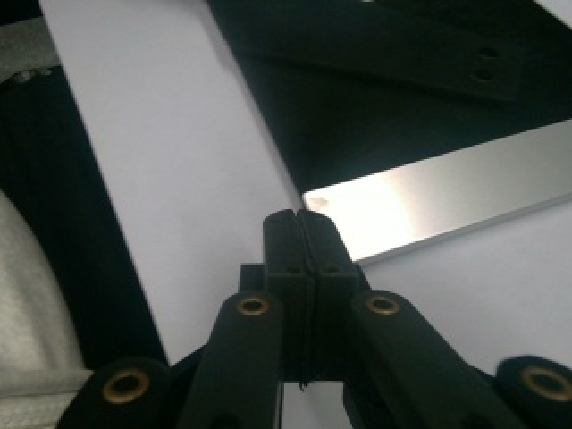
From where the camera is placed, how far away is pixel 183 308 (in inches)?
4.51

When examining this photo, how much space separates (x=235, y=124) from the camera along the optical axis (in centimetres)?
15.7

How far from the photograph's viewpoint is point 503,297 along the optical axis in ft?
0.352

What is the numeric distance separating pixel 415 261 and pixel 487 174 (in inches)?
1.98

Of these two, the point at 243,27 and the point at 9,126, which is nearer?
the point at 243,27

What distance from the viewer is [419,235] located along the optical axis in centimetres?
11.7

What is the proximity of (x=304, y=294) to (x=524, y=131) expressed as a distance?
0.442 feet

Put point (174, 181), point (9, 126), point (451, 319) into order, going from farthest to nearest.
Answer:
point (9, 126) → point (174, 181) → point (451, 319)

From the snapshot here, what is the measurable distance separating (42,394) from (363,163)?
0.434 feet

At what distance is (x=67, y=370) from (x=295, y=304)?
10.5 cm

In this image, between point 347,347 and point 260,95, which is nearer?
point 347,347

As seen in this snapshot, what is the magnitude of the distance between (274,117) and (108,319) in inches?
4.94

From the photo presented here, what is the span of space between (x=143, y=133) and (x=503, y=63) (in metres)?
0.163

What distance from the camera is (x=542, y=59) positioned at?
18.7 cm

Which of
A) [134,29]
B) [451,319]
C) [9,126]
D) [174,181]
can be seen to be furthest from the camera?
[9,126]

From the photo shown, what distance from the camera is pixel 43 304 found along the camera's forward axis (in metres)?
0.151

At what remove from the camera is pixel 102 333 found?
0.181 meters

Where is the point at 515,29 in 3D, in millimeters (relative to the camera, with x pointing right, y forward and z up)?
(113, 198, 92)

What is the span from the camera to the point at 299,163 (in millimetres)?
137

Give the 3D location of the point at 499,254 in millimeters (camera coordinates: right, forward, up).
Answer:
(63, 119, -12)

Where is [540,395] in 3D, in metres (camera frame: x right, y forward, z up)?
(0.033, 0.052, -0.023)

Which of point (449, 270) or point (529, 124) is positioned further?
point (529, 124)

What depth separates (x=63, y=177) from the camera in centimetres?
22.5
